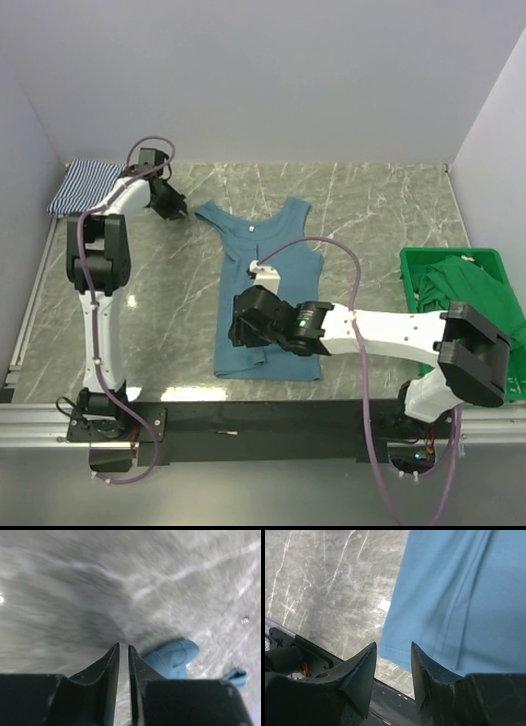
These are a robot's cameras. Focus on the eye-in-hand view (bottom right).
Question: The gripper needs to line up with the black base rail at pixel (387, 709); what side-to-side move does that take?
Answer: It's 0.014 m left.

